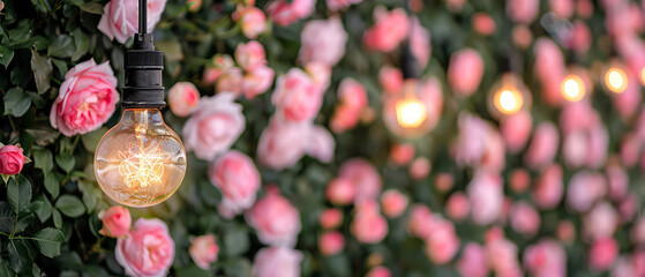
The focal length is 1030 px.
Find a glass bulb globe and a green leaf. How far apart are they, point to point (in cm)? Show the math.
Glass bulb globe: pixel (140, 159), depth ≈ 96.9 cm
Green leaf: pixel (42, 70), depth ≈ 102.1 cm
Offset across the image ≈ 13.7 cm
Depth offset = 102.1 - 96.9 = 5.2 cm
Total distance = sqrt(offset across the image^2 + depth offset^2) = sqrt(13.7^2 + 5.2^2) = 14.7 cm
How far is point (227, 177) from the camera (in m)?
1.212
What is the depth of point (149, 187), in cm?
97.5
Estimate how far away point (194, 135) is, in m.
1.161
